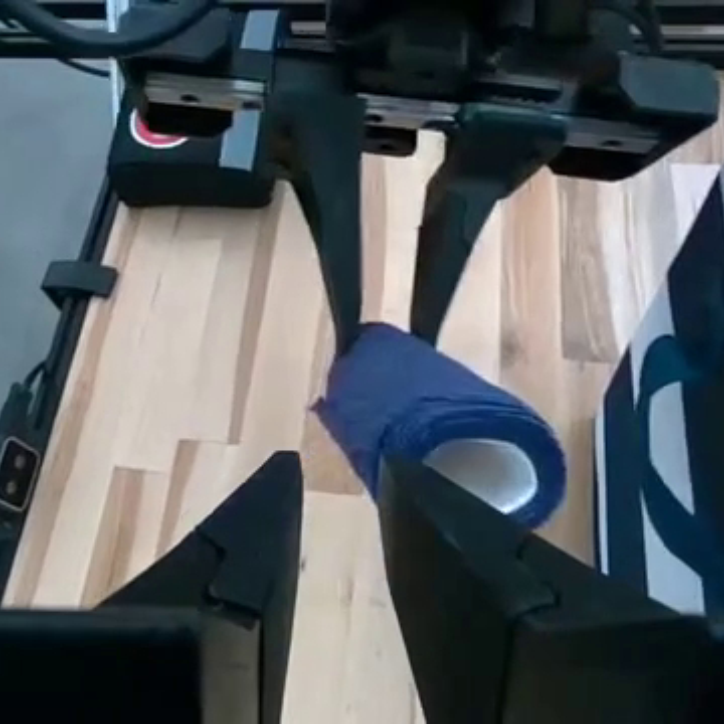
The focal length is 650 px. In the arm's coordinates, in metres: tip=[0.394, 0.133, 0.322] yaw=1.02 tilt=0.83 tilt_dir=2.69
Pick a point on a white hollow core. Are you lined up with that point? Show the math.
White hollow core: at (485, 465)
Spot straight below the gripper: (350, 633)
Error right in the image ≈ 0.030 m
Error up in the image ≈ 0.009 m
Image right, in the arm's axes = (cos(yaw), sin(yaw)) = (cos(1.02), sin(1.02)) = (0.523, 0.852)
Image up, in the arm's axes = (-sin(yaw), cos(yaw)) = (-0.852, 0.523)
Move = error right × image right + error up × image up = 0.030 × (0.523, 0.852) + 0.009 × (-0.852, 0.523) = (0.008, 0.030) m
Target = tip + move = (0.394, 0.133) + (0.008, 0.030) = (0.402, 0.163) m
Distance to move = √(0.008² + 0.030²) = 0.031 m
Lined up (within 0.02 m)? 0.031 ≥ 0.02, so no
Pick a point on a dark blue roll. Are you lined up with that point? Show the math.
Dark blue roll: at (409, 405)
Spot straight below the gripper: (350, 633)
Error right in the image ≈ 0.015 m
Error up in the image ≈ 0.022 m
Image right, in the arm's axes = (cos(yaw), sin(yaw)) = (cos(1.02), sin(1.02)) = (0.523, 0.852)
Image up, in the arm's axes = (-sin(yaw), cos(yaw)) = (-0.852, 0.523)
Move = error right × image right + error up × image up = 0.015 × (0.523, 0.852) + 0.022 × (-0.852, 0.523) = (-0.011, 0.024) m
Target = tip + move = (0.394, 0.133) + (-0.011, 0.024) = (0.383, 0.157) m
Distance to move = √((-0.011)² + 0.024²) = 0.026 m
Lined up (within 0.02 m)? 0.026 ≥ 0.02, so no
